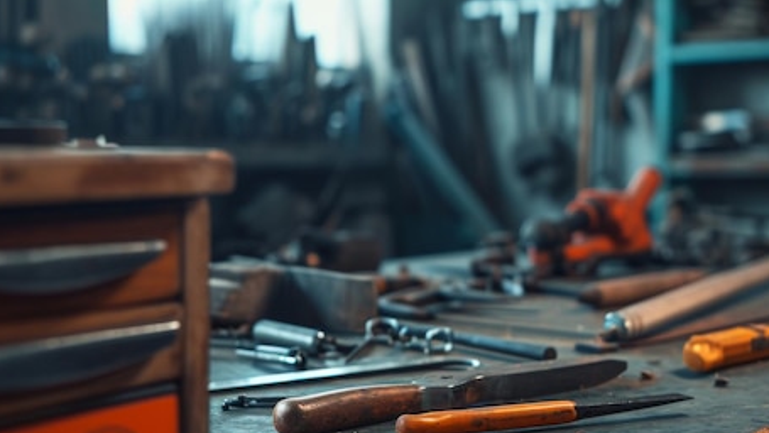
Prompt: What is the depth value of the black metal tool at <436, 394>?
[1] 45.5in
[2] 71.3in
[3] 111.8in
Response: [1]

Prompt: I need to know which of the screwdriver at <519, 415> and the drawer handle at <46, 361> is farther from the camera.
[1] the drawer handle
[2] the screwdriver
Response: [2]

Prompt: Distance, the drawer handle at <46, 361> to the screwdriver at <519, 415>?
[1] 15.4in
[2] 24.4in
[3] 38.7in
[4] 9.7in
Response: [1]

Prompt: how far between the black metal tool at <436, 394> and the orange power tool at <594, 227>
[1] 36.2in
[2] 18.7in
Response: [1]

